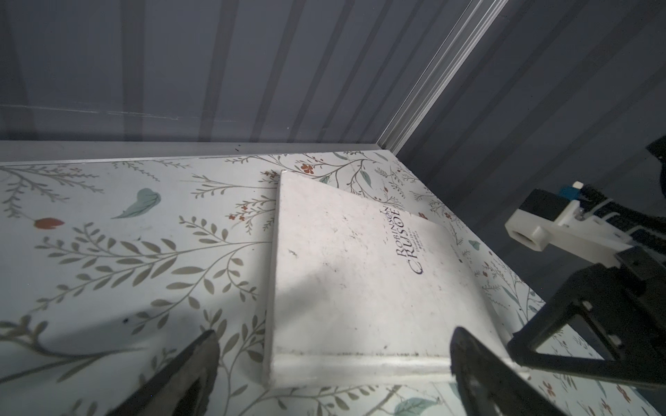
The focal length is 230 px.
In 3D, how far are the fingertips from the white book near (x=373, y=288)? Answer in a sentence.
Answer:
Distance is 7.9 cm.
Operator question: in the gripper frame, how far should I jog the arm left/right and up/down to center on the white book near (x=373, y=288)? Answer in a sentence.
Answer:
Move the gripper 3.0 cm to the right and 3.6 cm down.
